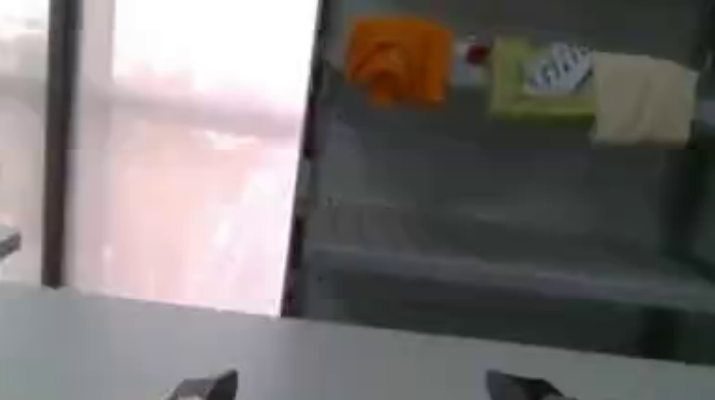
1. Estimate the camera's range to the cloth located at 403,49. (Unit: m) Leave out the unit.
1.080
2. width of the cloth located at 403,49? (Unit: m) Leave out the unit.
0.182
